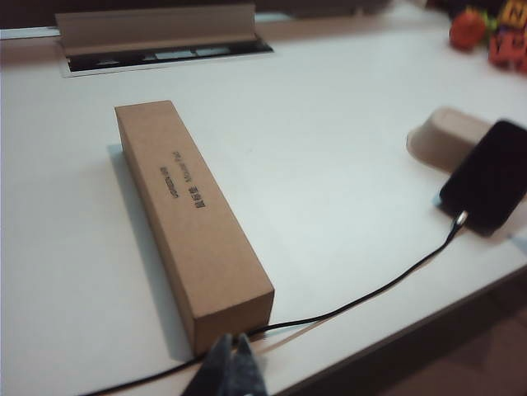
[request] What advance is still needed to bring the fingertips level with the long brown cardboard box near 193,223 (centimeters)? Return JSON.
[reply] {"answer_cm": 21.3}
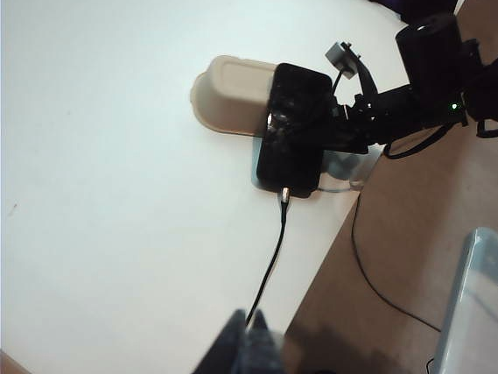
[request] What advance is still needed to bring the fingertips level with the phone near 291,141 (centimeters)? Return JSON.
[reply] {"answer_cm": 38.8}
